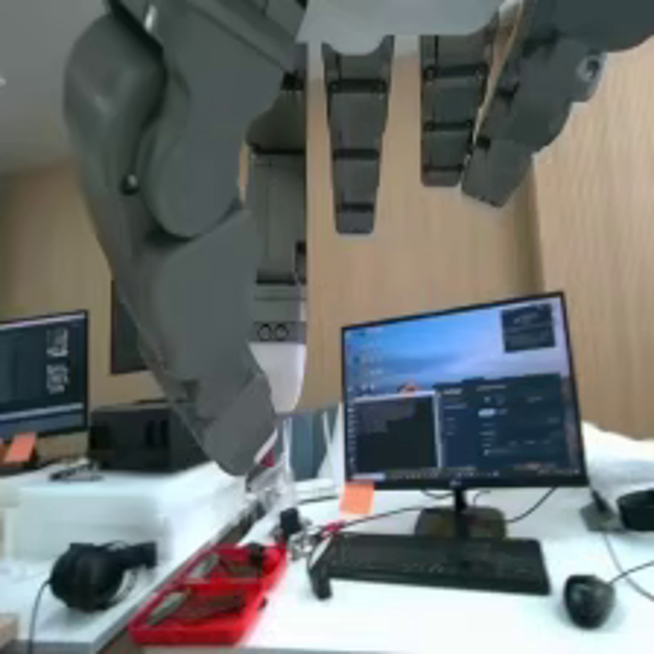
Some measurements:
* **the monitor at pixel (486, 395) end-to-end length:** 53 centimeters
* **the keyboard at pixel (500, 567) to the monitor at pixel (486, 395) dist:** 30 centimeters
